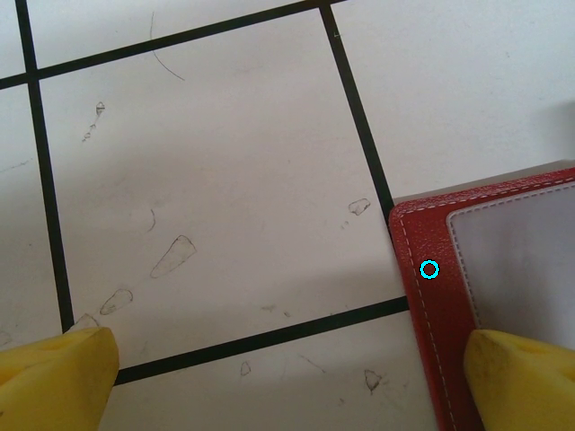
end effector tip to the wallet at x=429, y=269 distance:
0.04 metres
